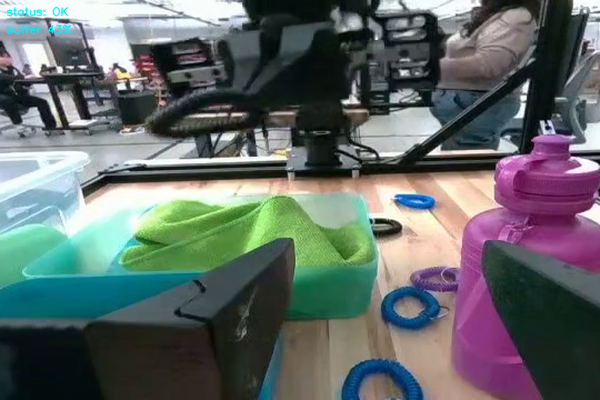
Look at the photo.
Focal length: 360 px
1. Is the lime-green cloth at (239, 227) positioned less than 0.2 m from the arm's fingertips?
No
